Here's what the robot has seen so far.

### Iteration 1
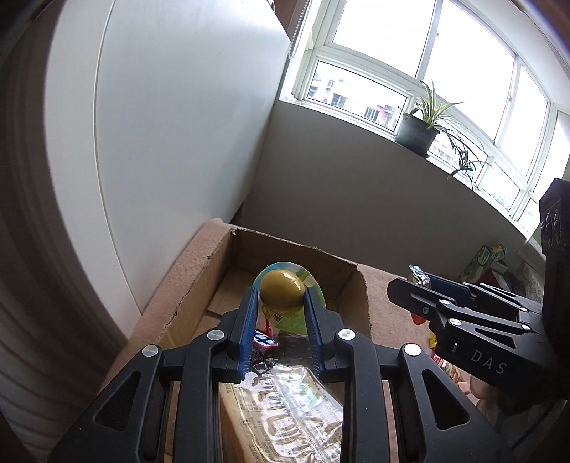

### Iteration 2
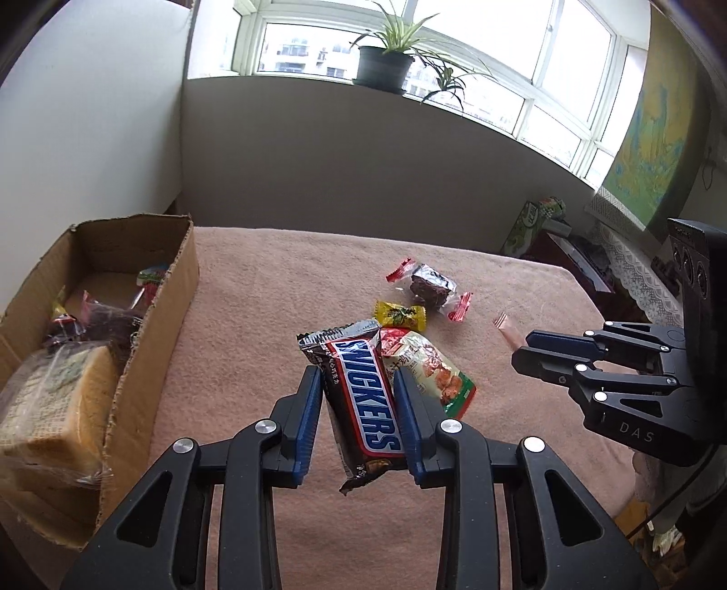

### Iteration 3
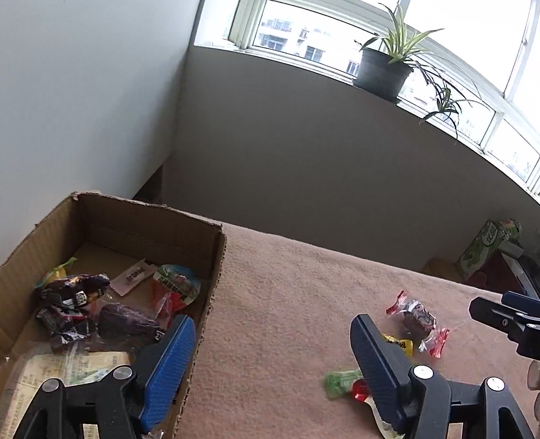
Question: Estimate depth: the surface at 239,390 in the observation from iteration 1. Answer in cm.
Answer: About 12.4 cm.

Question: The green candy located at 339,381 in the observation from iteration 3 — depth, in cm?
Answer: Roughly 20.1 cm from the viewpoint.

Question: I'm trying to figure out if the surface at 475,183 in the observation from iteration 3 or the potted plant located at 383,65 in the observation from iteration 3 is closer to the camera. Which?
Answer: The potted plant located at 383,65 in the observation from iteration 3 is the nearer one.

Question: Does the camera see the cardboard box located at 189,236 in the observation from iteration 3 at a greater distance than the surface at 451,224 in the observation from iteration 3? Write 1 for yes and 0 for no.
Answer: 0

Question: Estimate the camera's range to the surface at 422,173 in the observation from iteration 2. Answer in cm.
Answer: I'd estimate 73.4 cm.

